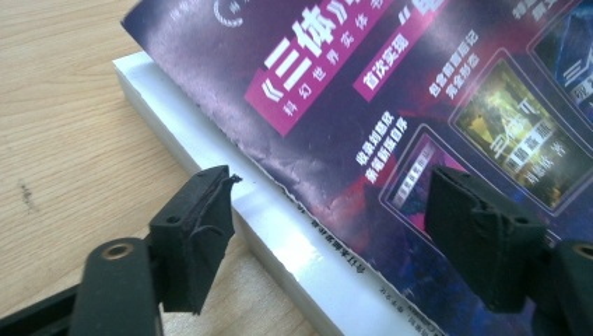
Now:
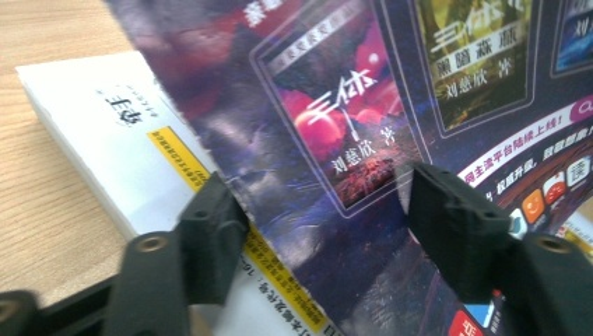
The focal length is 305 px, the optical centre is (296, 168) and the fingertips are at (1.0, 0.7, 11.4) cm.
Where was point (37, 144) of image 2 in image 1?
[126, 117]
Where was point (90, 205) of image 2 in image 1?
[171, 162]
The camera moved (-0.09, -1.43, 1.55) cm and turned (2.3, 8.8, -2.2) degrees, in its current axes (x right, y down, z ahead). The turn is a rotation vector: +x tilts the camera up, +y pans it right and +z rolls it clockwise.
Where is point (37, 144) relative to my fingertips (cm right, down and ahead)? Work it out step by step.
In image 1: (126, 117)
Lens distortion: small
Corrected for the turn = (126, 117) rotated by (-2.3, -8.8, 2.2) degrees = (62, 117)
Shift in y = 117 − 144 = -27 px
Pixels from centre = 117 − 168 = -51 px
Depth = (focal length × move down − pixels from centre × move ahead) / shift = (305 × (-1.43) − (-51) × 1.55) / (-27) = (-436.15 − (-79.05)) / (-27) = -357.1 / (-27) = 13.2 cm
Right of the camera ≈ -11.4 cm
Down from the camera ≈ -1.0 cm
Offset = (right, down, depth) − fingertips = (-11.4, -1.0, 13.2) − (1.0, 0.7, 11.4) = (-12.4, -1.7, 1.8) cm
Is that point where the fingertips would close? no
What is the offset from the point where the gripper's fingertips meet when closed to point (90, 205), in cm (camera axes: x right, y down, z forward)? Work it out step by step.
In image 1: (171, 162)
Lens distortion: small
Corrected for the turn = (171, 162) rotated by (-2.3, -8.8, 2.2) degrees = (112, 168)
Shift in y = 168 − 205 = -37 px
Pixels from centre = 168 − 168 = 0 px
Depth = (focal length × move down − pixels from centre × move ahead) / shift = (305 × (-1.43) − 0 × 1.55) / (-37) = (-436.15 − 0) / (-37) = -436.15 / (-37) = 11.8 cm
Right of the camera = (x − centre x) × depth / focal length = (90 − 296) × 11.8 / 305 = -8.0 cm
Down from the camera = (y − centre y) × depth / focal length = (205 − 168) × 11.8 / 305 = 1.4 cm
Offset = (right, down, depth) − fingertips = (-8.0, 1.4, 11.8) − (1.0, 0.7, 11.4) = (-9.0, 0.7, 0.4) cm
Is that point where the fingertips would close? no
